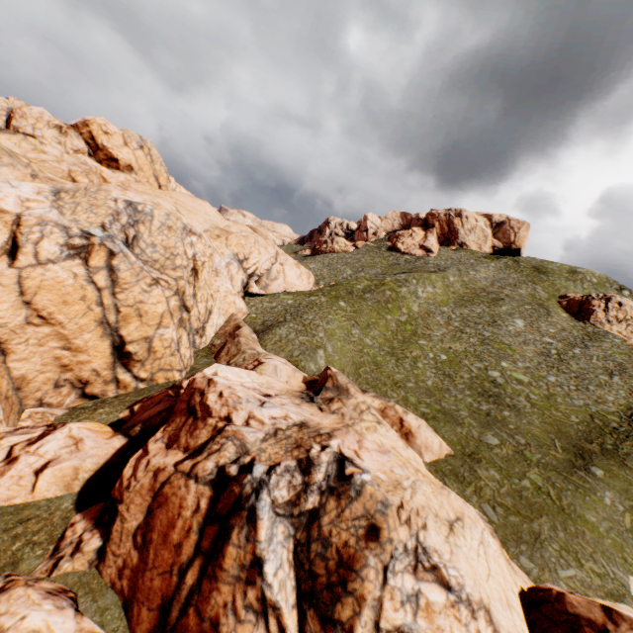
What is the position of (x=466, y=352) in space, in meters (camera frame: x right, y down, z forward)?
(19.16, 4.62, 40.47)

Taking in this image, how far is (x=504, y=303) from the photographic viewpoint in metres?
55.6

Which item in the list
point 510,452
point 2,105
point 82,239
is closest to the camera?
point 82,239

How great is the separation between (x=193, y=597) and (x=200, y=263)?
25079 mm

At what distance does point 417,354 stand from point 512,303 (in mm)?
28940

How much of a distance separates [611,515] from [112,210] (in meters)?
38.0

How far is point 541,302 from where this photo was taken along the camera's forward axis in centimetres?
5769

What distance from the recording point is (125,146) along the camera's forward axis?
140 feet

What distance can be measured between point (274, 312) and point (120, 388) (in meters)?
19.3

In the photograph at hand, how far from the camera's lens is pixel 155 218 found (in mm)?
25594

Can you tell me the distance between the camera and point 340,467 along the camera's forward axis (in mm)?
12312

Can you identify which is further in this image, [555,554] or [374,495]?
[555,554]

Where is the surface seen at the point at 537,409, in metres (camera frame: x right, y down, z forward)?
(20.79, 8.79, 29.77)

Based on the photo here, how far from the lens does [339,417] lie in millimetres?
21156

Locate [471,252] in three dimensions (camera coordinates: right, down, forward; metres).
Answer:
(39.00, -16.07, 79.75)

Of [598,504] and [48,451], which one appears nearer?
[48,451]

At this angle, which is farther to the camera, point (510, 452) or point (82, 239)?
point (510, 452)

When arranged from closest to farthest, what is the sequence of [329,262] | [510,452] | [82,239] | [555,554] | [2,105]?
[555,554]
[82,239]
[510,452]
[2,105]
[329,262]

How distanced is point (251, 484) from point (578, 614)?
11.5 meters

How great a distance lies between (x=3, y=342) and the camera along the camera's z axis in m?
18.6

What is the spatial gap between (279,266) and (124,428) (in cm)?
3222

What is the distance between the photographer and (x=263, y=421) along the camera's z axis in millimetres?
15062

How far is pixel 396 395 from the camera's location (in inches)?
1198
